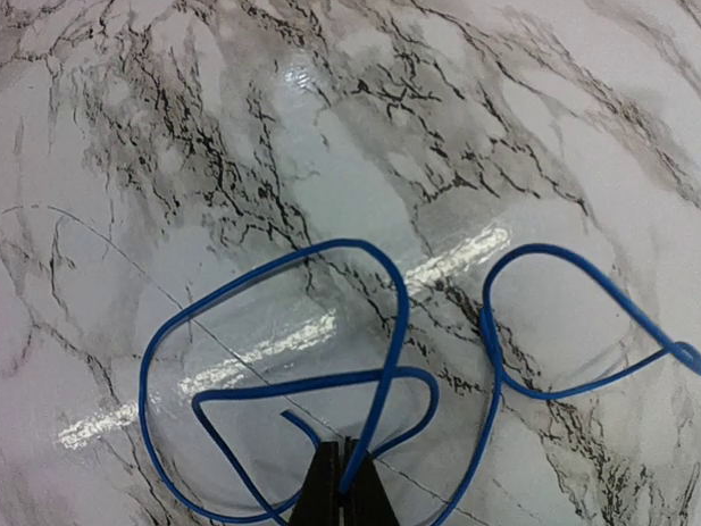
**Question:** Can you tell how far pixel <71, 387> is from the camera?
(A) 3.7 cm
(B) 6.1 cm
(C) 10.2 cm
(D) 2.2 cm
**Answer:** (C) 10.2 cm

**Question:** Please estimate how far pixel <365, 180> lies from pixel <366, 141>. Use cm.
**Answer:** 1.2 cm

**Question:** Estimate the true distance between pixel <80, 291> and pixel <57, 226>.
(A) 2.7 cm
(B) 5.4 cm
**Answer:** (A) 2.7 cm

